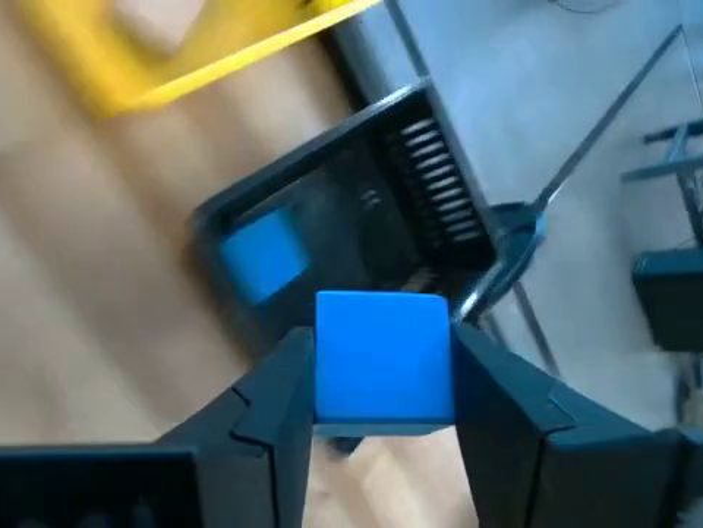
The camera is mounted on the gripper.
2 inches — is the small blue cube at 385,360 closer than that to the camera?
no
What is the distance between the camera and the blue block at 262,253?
around 7.8 inches
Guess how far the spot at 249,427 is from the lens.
around 2.4 inches
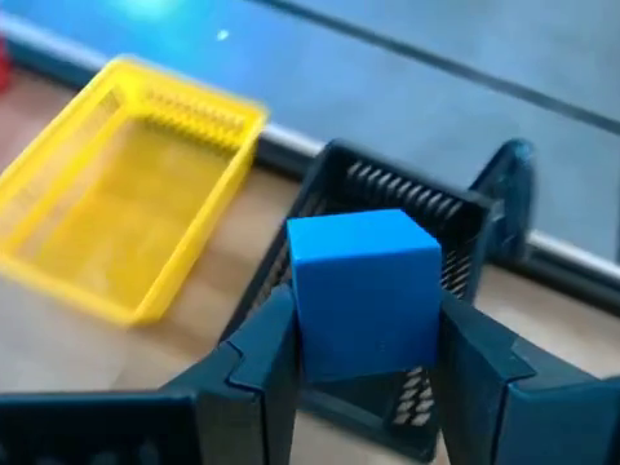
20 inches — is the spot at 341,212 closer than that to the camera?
yes
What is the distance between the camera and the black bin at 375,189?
around 10.8 inches
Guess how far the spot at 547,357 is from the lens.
around 2.6 inches
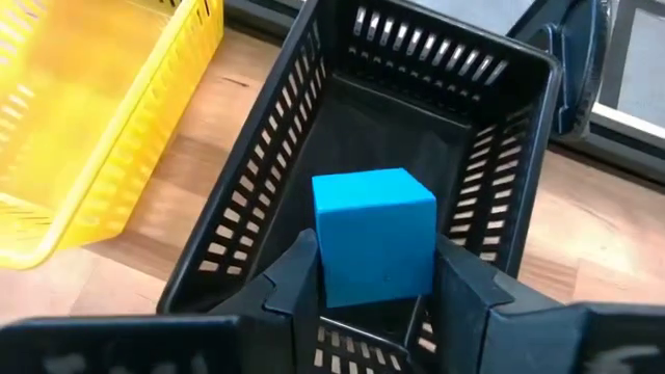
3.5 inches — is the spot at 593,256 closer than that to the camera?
no
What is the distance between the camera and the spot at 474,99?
around 6.7 inches
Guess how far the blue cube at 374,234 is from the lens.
around 3.2 inches
